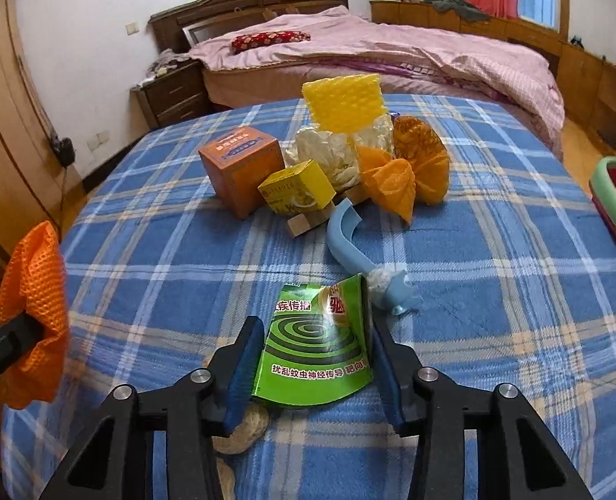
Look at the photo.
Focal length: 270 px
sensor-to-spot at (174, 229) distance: 194 mm.
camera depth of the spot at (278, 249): 164 mm.
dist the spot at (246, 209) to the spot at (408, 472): 176 mm.
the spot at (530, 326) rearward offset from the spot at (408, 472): 26 mm.
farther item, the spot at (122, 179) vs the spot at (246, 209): The spot at (122, 179).
